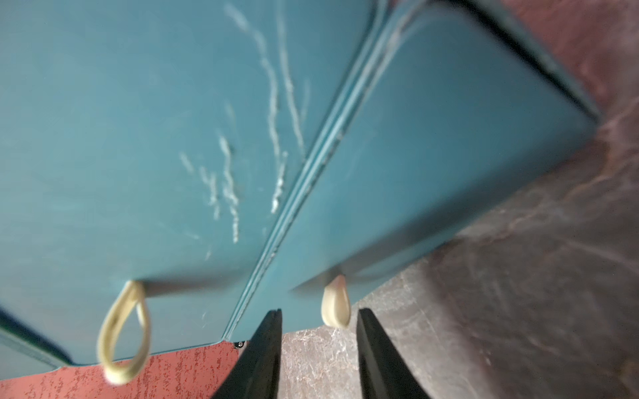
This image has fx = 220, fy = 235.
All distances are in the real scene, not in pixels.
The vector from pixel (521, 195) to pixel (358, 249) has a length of 5.8 cm.
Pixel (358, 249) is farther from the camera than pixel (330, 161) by 3.7 cm.
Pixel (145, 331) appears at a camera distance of 6.7 cm.
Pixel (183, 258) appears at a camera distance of 6.6 cm.
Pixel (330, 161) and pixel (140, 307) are 7.2 cm apart.
